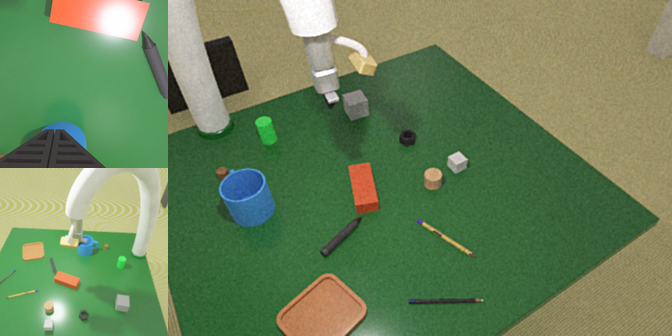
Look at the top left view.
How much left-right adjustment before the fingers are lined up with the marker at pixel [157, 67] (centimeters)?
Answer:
right by 13.0 centimeters
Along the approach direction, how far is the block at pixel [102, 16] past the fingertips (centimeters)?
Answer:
19.7 centimeters
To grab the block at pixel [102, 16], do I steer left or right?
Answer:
right
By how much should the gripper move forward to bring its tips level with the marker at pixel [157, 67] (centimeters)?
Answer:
21.1 centimeters
